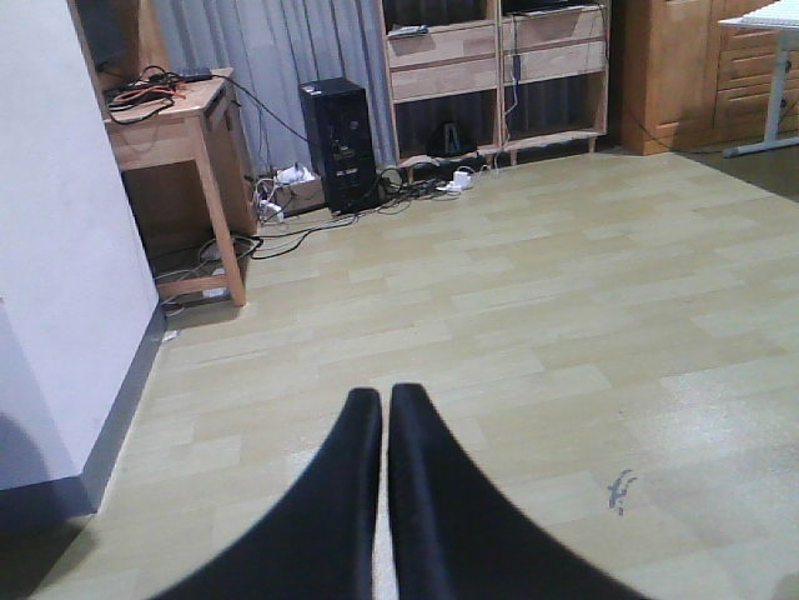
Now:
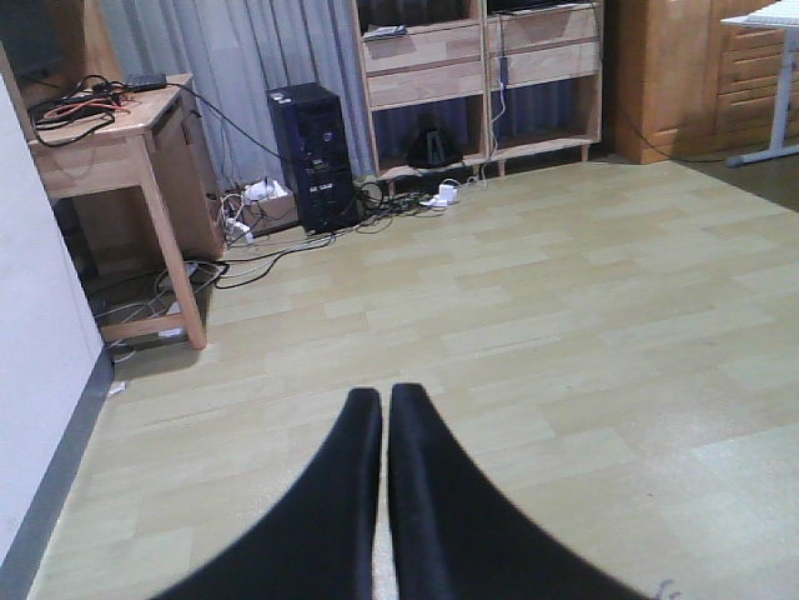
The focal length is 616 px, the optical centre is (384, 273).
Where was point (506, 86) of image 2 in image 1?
[518, 82]
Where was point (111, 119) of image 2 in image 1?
[171, 103]
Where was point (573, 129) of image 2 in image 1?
[581, 123]
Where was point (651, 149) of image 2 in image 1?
[653, 141]
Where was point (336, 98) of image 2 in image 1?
[362, 90]
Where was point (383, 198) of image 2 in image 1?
[403, 183]
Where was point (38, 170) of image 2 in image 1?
[111, 145]
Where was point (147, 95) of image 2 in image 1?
[197, 85]
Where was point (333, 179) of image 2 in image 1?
[358, 164]
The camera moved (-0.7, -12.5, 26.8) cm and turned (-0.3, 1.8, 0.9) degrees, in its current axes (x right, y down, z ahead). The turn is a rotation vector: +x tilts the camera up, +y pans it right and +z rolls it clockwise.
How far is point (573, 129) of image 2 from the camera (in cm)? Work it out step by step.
Match in image 1: (581, 123)
Lens distortion: small
Corrected for the turn = (581, 123) rotated by (0.3, -1.8, -0.9) degrees = (558, 118)
Parallax in x = 558 - 573 = -15 px
Pixels from centre = 558 - 384 = 174 px
Depth = (focal length * move right - pixels from centre * move ahead) / parallax = (616 * (-0.7) - 174 * 26.8) / (-15) = (-431.2 - 4663.2) / (-15) = -5094.4 / (-15) = 339.6 cm
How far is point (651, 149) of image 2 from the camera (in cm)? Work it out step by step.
Match in image 1: (653, 141)
Lens distortion: small
Corrected for the turn = (653, 141) rotated by (0.3, -1.8, -0.9) degrees = (628, 135)
Parallax in x = 628 - 651 = -23 px
Pixels from centre = 628 - 384 = 244 px
Depth = (focal length * move right - pixels from centre * move ahead) / parallax = (616 * (-0.7) - 244 * 26.8) / (-23) = (-431.2 - 6539.2) / (-23) = -6970.4 / (-23) = 303.1 cm
